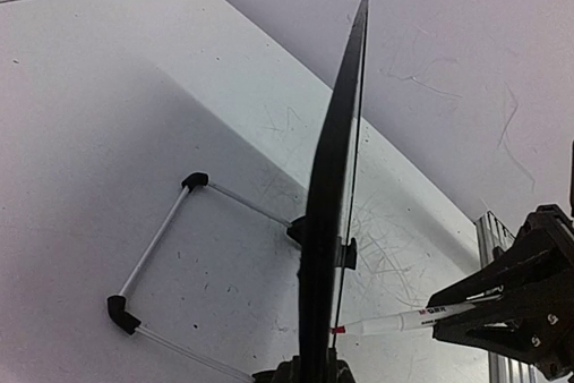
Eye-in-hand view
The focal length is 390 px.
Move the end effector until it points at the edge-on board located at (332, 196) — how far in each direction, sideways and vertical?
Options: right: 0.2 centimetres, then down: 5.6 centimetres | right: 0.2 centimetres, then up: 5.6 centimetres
right: 0.2 centimetres, then up: 5.6 centimetres

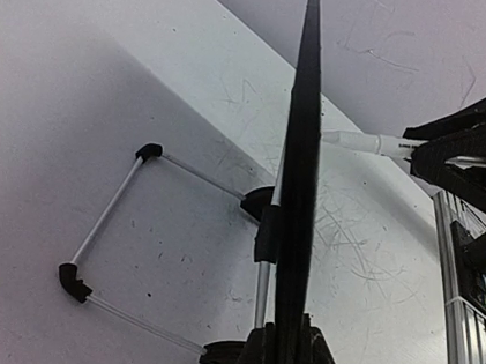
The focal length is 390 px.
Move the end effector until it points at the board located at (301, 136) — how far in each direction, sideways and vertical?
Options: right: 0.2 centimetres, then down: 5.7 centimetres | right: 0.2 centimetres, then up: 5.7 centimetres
right: 0.2 centimetres, then up: 5.7 centimetres

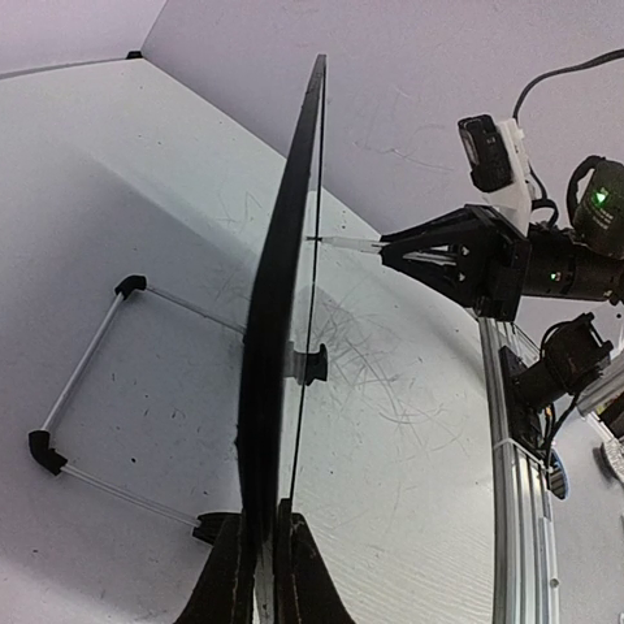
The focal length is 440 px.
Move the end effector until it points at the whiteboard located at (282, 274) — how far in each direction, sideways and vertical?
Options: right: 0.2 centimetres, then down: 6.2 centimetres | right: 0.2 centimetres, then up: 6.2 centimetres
right: 0.2 centimetres, then up: 6.2 centimetres

